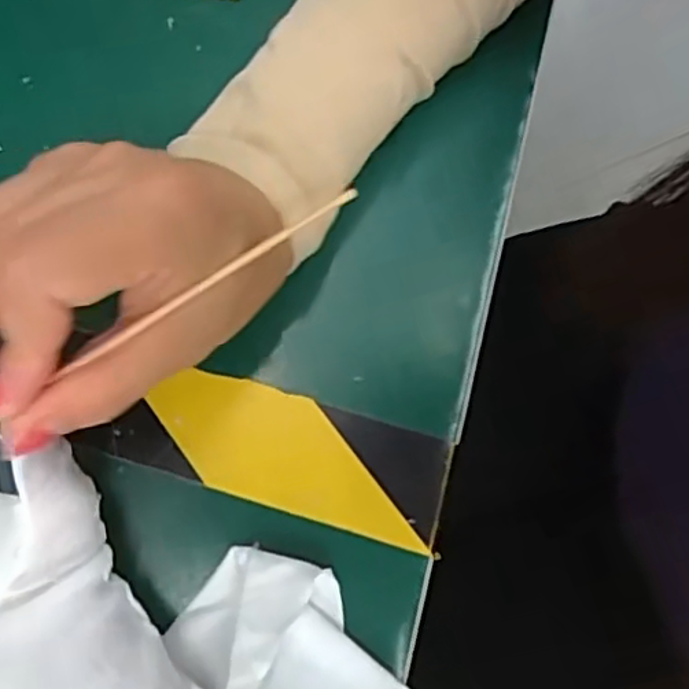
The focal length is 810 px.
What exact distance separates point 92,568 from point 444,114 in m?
0.206

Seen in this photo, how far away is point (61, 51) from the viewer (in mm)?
305

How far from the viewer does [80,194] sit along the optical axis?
0.186m

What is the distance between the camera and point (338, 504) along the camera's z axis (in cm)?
27.3

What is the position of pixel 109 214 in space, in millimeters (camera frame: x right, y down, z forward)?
(-55, -30, 182)

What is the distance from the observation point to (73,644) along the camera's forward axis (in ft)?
0.673

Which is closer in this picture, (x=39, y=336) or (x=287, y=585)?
(x=39, y=336)

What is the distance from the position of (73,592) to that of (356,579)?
95mm

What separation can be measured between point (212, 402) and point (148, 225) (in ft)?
0.324

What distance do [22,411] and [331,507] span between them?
117mm

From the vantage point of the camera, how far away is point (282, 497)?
0.272m

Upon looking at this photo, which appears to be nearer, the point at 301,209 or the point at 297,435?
the point at 301,209

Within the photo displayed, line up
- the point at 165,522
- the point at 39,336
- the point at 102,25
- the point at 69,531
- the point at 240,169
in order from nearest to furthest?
the point at 39,336
the point at 69,531
the point at 240,169
the point at 165,522
the point at 102,25

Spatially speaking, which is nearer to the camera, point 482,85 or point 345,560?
point 345,560

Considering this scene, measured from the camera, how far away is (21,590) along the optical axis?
0.205m

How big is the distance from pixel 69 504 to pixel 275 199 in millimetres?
105

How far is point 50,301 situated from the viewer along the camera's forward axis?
17.8 cm

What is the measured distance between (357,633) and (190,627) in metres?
0.053

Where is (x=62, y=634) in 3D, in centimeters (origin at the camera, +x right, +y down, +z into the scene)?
(-7.2, 7.4, 20.4)

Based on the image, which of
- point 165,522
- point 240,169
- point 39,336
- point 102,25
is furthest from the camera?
point 102,25

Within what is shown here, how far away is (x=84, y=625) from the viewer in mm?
209

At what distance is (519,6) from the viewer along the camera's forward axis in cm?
31.2

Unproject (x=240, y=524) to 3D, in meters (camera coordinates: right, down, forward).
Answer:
(-0.035, 0.060, 0.271)
